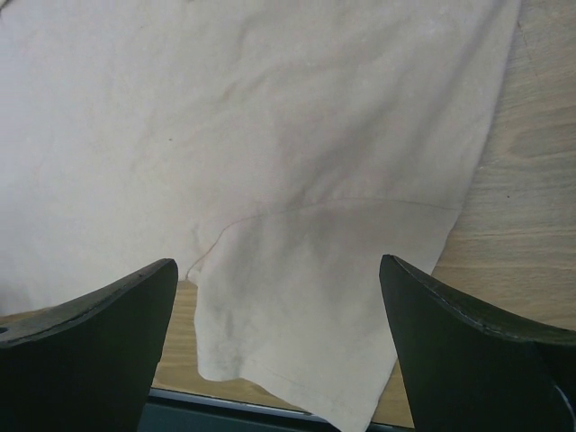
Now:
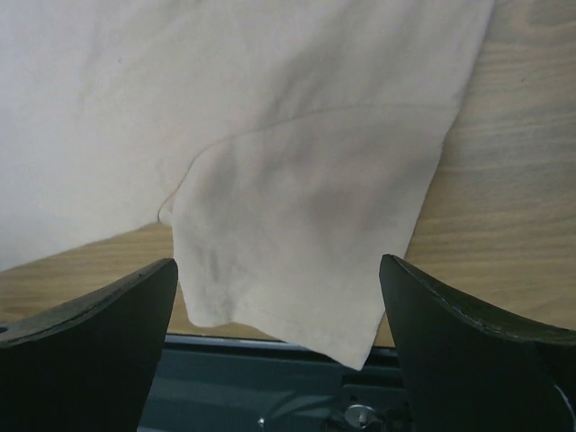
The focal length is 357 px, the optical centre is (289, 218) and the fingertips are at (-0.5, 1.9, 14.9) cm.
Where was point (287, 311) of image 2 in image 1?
[293, 373]
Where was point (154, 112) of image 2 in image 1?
[194, 184]
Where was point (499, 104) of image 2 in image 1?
[489, 215]
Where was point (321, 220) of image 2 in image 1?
[334, 292]
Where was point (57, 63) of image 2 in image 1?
[115, 137]
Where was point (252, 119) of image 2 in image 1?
[279, 201]
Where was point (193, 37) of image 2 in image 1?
[236, 127]
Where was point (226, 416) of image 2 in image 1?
out of view
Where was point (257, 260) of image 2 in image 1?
[270, 323]
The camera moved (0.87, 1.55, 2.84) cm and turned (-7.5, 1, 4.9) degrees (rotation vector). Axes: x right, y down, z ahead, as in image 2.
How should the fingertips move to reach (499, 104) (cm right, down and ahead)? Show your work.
Same point in image 1: (489, 215)
Lens distortion: small
With the camera's turn undone = (489, 215) rotated by (7.5, -1, -4.9) degrees = (480, 151)
Shift in y = 151 − 104 = 47 px
Pixels from centre = 151 − 218 = -67 px
Depth = (focal length × move down − pixels from centre × move ahead) / shift = (357 × 1.55 − (-67) × 2.84) / 47 = (553.35 − (-190.28)) / 47 = 743.63 / 47 = 15.8 cm
Right of the camera = (x − centre x) × depth / focal length = (499 − 289) × 15.8 / 357 = 9.3 cm
Down from the camera = (y − centre y) × depth / focal length = (104 − 218) × 15.8 / 357 = -5.0 cm
Offset = (right, down, depth) − fingertips = (9.3, -5.0, 15.8) − (-0.5, 1.9, 14.9) = (9.8, -6.9, 0.9) cm
Would the fingertips close on that exact spot? no
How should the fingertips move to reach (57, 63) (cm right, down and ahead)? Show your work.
Same point in image 1: (115, 137)
Lens distortion: small
With the camera's turn undone = (115, 137) rotated by (7.5, -1, -4.9) degrees = (92, 102)
Shift in y = 102 − 63 = 39 px
Pixels from centre = 102 − 218 = -116 px
Depth = (focal length × move down − pixels from centre × move ahead) / shift = (357 × 1.55 − (-116) × 2.84) / 39 = (553.35 − (-329.44)) / 39 = 882.79 / 39 = 22.6 cm
Right of the camera ≈ -15.0 cm
Down from the camera ≈ -10.0 cm
Offset = (right, down, depth) − fingertips = (-15.0, -10.0, 22.6) − (-0.5, 1.9, 14.9) = (-14.5, -11.9, 7.7) cm
Would the fingertips close on that exact spot? no
